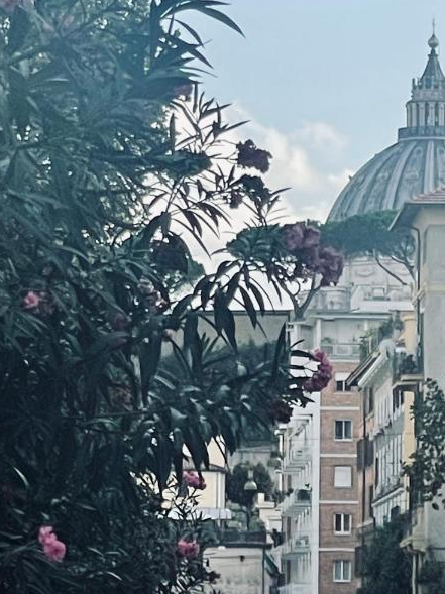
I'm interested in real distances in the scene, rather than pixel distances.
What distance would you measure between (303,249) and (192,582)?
32.3ft

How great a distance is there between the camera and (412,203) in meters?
73.7

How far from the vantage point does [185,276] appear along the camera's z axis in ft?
43.3

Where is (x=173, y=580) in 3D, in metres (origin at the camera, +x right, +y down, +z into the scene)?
(-0.41, 2.37, 19.13)

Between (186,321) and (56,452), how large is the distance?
3.16ft

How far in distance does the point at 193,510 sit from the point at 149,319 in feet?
39.1

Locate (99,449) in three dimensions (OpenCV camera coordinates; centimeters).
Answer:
(-60, 75, 1120)

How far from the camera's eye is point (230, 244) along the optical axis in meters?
12.0

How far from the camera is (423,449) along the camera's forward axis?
36.4 meters

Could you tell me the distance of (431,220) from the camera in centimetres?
7444

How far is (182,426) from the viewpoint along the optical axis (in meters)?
11.6

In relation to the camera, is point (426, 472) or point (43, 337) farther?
point (426, 472)

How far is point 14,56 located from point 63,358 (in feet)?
4.74

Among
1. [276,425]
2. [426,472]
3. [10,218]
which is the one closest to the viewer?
[10,218]

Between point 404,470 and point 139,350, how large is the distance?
1087 inches

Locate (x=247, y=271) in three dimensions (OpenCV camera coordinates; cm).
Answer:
(13, -13, 1183)

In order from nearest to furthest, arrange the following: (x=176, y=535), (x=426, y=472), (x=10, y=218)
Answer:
(x=10, y=218), (x=176, y=535), (x=426, y=472)

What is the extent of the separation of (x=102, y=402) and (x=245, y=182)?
146 centimetres

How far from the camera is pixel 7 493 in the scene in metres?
11.3

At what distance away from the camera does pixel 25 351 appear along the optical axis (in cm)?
1095

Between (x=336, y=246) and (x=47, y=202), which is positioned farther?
(x=336, y=246)

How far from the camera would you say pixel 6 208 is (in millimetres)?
10322
